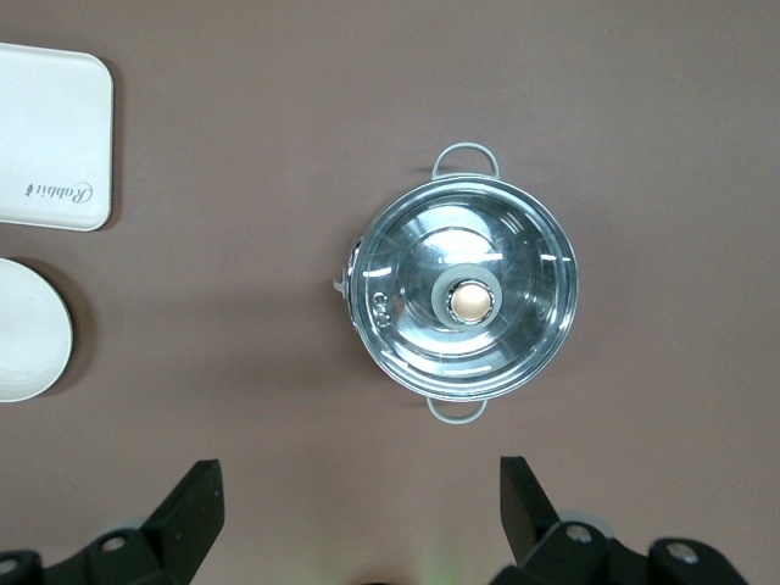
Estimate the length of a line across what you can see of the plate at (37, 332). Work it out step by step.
Real size ≈ 16.6 cm
Opposite edges: (36, 274), (36, 395)
Apparent size = 395 - 274 = 121 px
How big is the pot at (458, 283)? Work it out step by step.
Real size ≈ 24.1 cm
Opposite edges: (381, 368), (544, 209)
Apparent size = √((544 - 381)² + (368 - 209)²) = 228 px
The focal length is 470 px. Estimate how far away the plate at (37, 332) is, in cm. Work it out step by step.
Depth = focal length × real size / apparent size = 470 × 16.6 / 121 = 64.5 cm
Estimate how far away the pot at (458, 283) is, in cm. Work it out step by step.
Depth = focal length × real size / apparent size = 470 × 24.1 / 228 = 49.7 cm
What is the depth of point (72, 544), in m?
0.69
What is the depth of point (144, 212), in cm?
62.1
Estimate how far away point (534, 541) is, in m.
0.11
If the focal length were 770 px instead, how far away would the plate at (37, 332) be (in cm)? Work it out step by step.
Depth = focal length × real size / apparent size = 770 × 16.6 / 121 = 105.6 cm
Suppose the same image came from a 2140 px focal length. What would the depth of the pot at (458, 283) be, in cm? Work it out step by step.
Depth = focal length × real size / apparent size = 2140 × 24.1 / 228 = 226.2 cm
